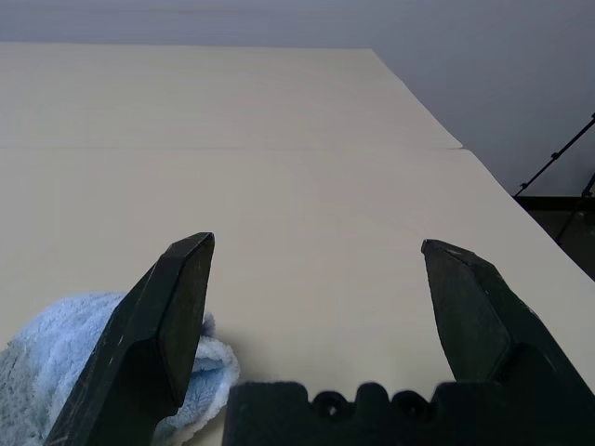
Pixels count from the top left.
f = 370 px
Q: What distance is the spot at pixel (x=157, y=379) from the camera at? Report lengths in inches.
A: 2.9 inches.
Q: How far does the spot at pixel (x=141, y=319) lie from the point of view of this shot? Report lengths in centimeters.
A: 7.3 centimeters.
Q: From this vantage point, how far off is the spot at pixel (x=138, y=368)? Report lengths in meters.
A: 0.068 meters.
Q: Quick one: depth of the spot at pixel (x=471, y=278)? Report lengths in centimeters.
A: 9.3 centimeters.
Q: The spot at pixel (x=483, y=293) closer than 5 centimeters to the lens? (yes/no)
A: No.
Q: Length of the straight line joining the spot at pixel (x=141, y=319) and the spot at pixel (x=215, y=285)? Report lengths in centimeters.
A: 18.1 centimeters.
